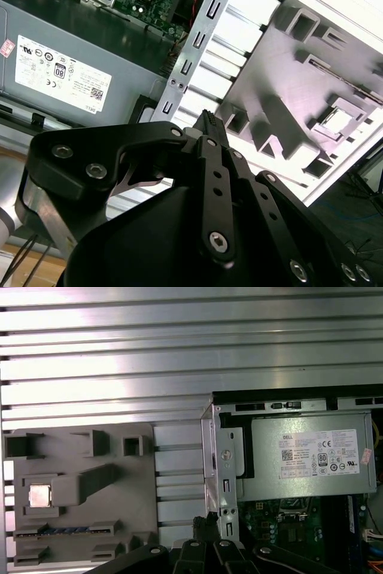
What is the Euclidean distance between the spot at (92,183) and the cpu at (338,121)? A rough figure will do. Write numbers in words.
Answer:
sixteen inches
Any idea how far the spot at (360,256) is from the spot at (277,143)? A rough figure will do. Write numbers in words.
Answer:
ninety-one inches
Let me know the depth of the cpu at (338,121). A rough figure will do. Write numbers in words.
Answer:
fifteen inches
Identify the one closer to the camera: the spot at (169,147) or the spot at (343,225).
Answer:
the spot at (169,147)
